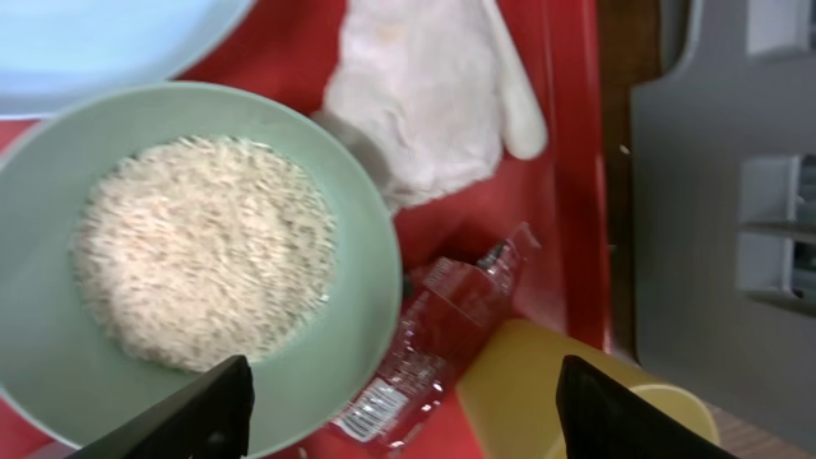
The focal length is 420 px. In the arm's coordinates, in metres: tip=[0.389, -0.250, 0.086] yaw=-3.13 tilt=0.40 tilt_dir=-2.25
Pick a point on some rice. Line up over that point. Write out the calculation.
Rice: at (205, 242)
Spot straight below the gripper: (362, 297)
Error right in the picture ≈ -0.056 m
Error up in the picture ≈ 0.020 m
Picture right, in the arm's axes = (cos(yaw), sin(yaw)) = (cos(-3.13), sin(-3.13)) = (-1.000, -0.012)
Picture up, in the arm's axes = (-sin(yaw), cos(yaw)) = (0.012, -1.000)
Move = error right · picture right + error up · picture up = -0.056 · (-1.000, -0.012) + 0.020 · (0.012, -1.000) = (0.056, -0.019) m
New position = tip + move = (0.389, -0.250) + (0.056, -0.019) = (0.445, -0.269) m
Length of the move = √(0.056² + (-0.019)²) = 0.059 m
Lined up already (within 0.02 m)? 0.059 ≥ 0.02, so no
